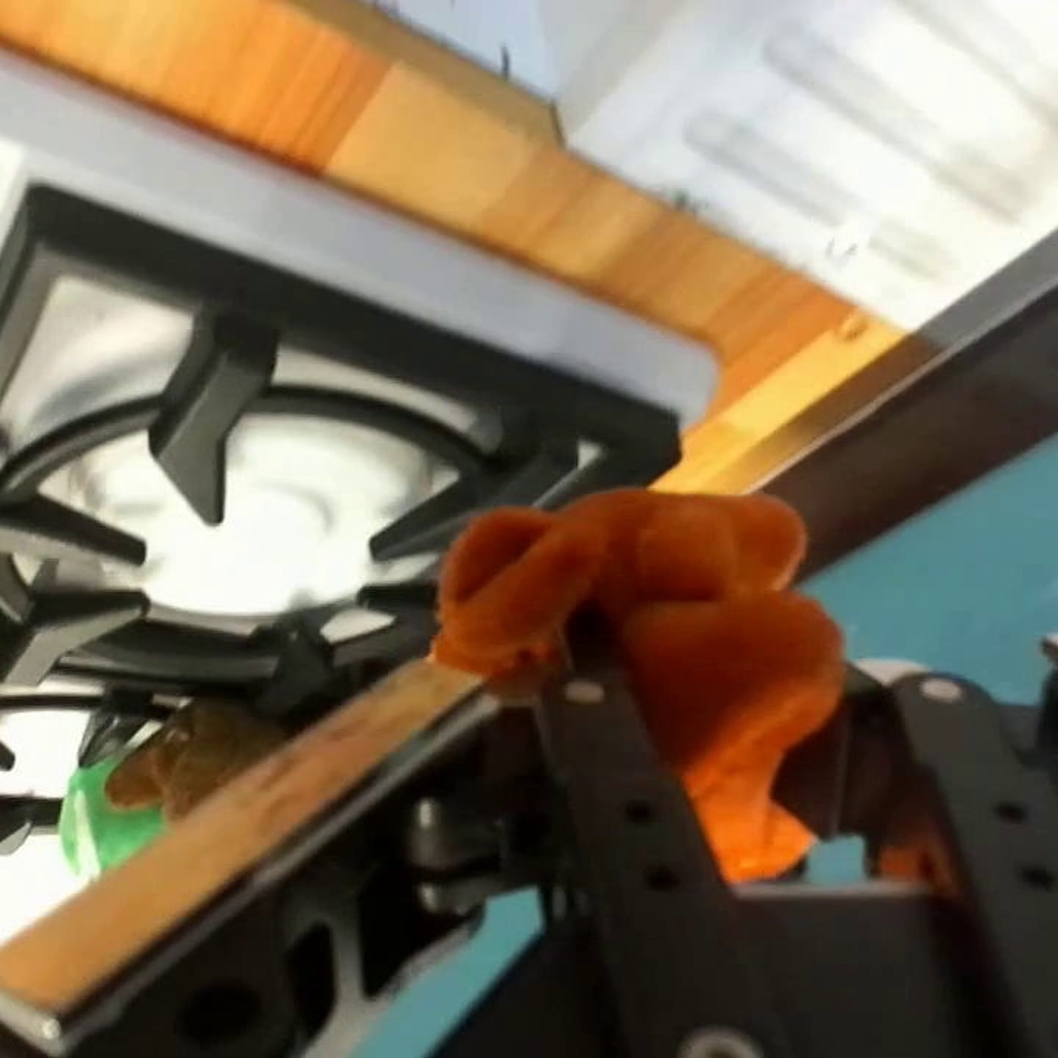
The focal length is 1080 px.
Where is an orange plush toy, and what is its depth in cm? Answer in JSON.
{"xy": [723, 647], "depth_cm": 13.4}
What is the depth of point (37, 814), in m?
0.361
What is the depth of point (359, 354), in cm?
18.9
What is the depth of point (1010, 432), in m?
0.229
